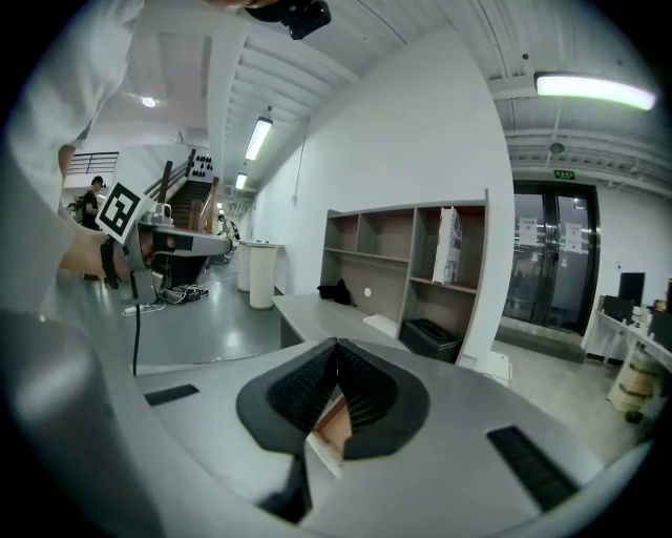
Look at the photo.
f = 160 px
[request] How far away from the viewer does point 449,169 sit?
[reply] about 56.4 centimeters
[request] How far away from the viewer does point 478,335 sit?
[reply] about 47.6 centimeters
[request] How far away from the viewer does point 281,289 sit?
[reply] about 215.6 centimeters
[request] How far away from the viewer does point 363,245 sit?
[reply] about 85.1 centimeters
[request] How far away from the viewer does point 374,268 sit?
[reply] about 89.2 centimeters
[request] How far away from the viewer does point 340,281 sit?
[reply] about 110.8 centimeters
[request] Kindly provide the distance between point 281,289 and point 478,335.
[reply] about 216.7 centimeters
